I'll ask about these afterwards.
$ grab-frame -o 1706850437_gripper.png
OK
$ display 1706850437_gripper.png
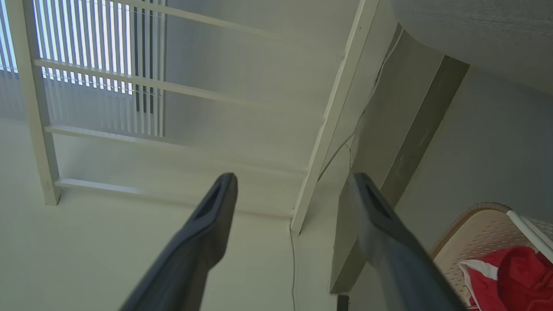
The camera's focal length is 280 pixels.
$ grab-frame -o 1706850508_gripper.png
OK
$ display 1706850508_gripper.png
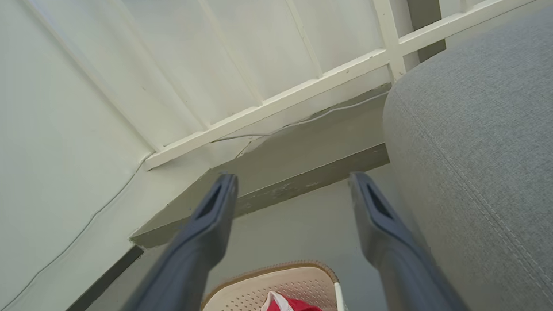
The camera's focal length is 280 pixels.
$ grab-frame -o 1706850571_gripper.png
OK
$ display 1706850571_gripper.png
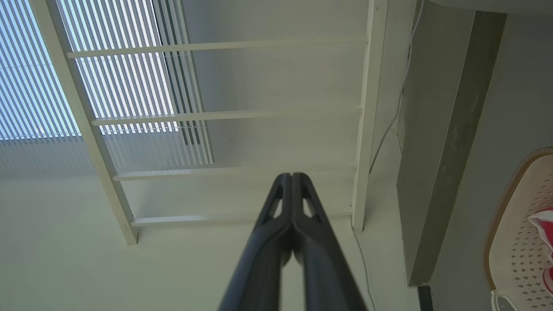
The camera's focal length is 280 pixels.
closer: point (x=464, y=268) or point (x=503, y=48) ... point (x=503, y=48)
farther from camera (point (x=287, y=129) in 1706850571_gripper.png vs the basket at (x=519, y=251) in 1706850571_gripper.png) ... point (x=287, y=129) in 1706850571_gripper.png
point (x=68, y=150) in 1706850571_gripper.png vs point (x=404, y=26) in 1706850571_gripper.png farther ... point (x=68, y=150) in 1706850571_gripper.png
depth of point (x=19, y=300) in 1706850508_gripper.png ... 82 centimetres
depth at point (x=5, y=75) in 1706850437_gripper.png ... 99 centimetres
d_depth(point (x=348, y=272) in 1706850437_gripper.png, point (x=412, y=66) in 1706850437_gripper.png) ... 23 centimetres
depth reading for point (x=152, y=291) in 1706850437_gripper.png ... 6 centimetres
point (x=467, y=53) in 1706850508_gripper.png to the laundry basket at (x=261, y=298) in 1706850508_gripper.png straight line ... 56 centimetres
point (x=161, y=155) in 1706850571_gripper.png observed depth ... 102 centimetres
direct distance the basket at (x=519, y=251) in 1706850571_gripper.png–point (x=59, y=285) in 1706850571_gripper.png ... 139 centimetres
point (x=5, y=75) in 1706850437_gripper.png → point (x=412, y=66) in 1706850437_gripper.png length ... 136 centimetres
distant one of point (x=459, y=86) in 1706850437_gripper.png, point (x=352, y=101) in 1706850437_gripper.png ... point (x=352, y=101) in 1706850437_gripper.png
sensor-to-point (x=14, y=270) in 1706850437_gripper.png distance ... 88 centimetres
